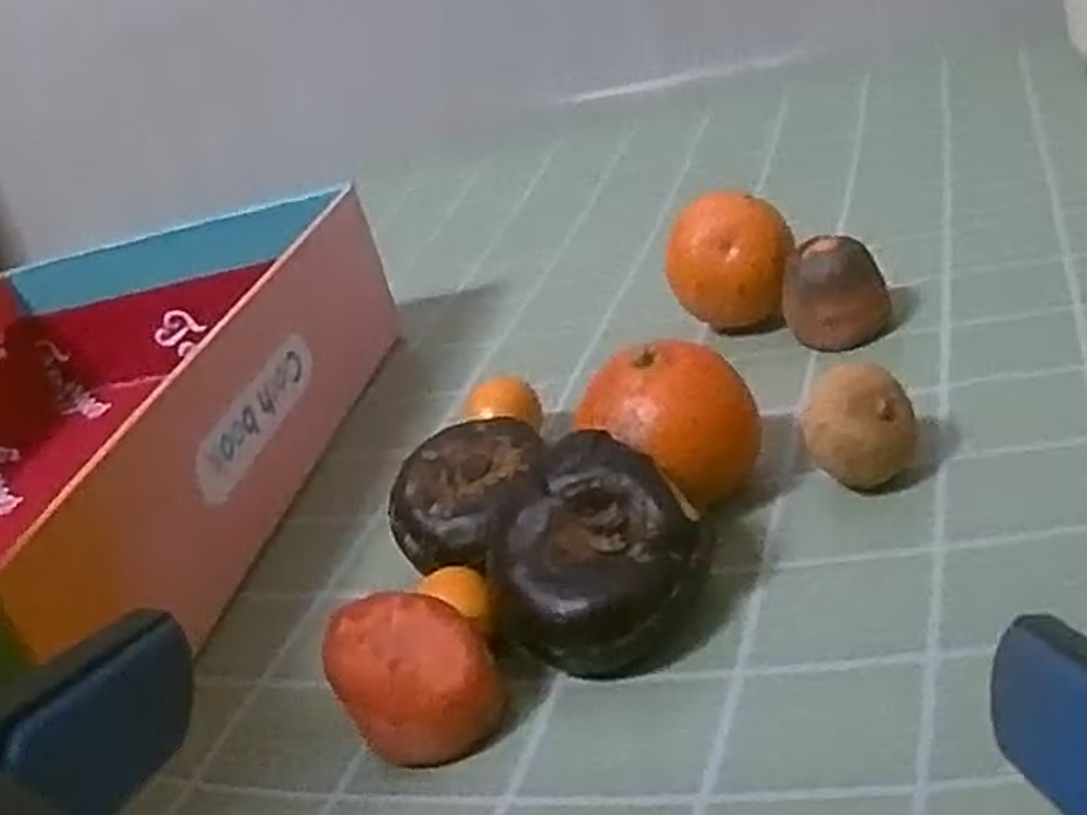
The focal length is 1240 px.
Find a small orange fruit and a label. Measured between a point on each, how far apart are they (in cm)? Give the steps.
Small orange fruit: pixel (731, 244), depth: about 35.6 cm
Label: pixel (244, 431), depth: about 33.1 cm
Offset in the image plane: about 14.6 cm
Depth offset = 35.6 - 33.1 = 2.5 cm
Distance = sqrt(offset in the image plane^2 + depth offset^2) = sqrt(14.6^2 + 2.5^2) = 14.8 cm
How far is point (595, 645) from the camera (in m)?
0.236
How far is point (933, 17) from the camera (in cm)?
58.8
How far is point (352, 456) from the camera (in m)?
0.370
